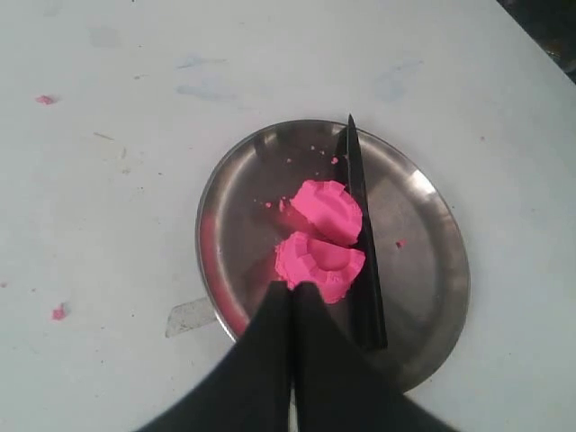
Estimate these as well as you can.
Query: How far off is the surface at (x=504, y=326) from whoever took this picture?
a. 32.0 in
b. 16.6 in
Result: b. 16.6 in
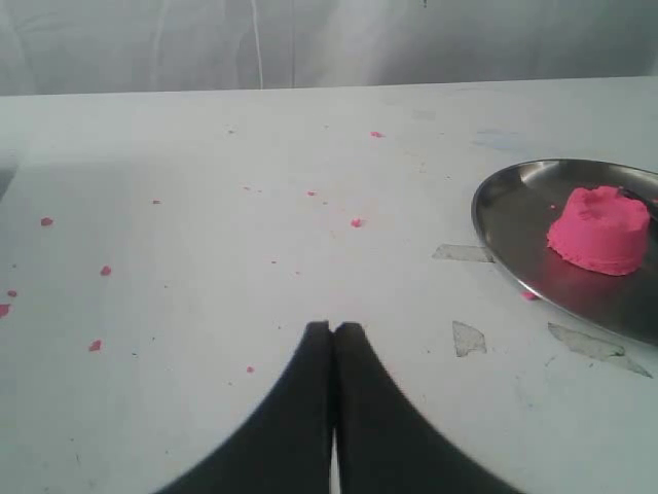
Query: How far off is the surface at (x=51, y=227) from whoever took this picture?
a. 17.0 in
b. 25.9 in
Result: a. 17.0 in
